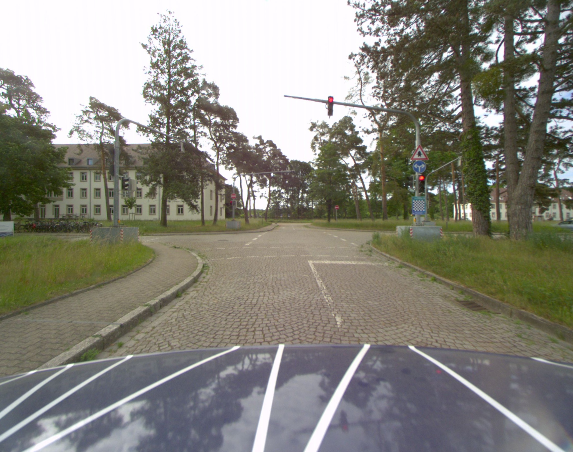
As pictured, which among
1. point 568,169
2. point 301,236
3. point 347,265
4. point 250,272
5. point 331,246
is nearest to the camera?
point 250,272

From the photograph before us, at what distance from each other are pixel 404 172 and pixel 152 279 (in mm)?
38388

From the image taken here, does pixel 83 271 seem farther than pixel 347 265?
No

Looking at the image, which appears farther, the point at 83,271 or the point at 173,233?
the point at 173,233

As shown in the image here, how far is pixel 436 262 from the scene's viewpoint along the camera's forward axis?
25.6 ft

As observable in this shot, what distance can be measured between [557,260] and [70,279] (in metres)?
12.9

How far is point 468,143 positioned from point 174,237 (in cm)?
2024

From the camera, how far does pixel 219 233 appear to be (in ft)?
83.4

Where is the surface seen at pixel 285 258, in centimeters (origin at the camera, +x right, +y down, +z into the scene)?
(-6, 129, 1032)

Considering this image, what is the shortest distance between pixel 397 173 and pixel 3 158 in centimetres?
4152

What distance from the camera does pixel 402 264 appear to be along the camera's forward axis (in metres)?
8.71

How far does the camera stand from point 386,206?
35390 millimetres

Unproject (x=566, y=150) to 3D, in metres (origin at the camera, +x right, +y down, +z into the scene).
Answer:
(15.54, -4.20, 14.21)

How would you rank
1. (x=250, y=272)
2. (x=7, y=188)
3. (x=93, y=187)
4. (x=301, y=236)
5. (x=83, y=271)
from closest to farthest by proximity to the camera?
(x=83, y=271) → (x=250, y=272) → (x=301, y=236) → (x=7, y=188) → (x=93, y=187)

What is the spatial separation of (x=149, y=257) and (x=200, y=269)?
286 cm

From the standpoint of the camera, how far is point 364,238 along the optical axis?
20099mm

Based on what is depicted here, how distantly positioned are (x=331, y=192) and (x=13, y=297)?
38.3 metres

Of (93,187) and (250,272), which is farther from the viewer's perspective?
(93,187)

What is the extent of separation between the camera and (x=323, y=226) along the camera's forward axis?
41.0 metres

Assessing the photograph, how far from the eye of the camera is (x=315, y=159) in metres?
42.1

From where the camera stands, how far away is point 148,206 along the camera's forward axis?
52294 mm

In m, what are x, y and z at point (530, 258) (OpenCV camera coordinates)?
(7.85, 1.04, 8.33)

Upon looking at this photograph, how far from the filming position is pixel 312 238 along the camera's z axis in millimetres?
19302
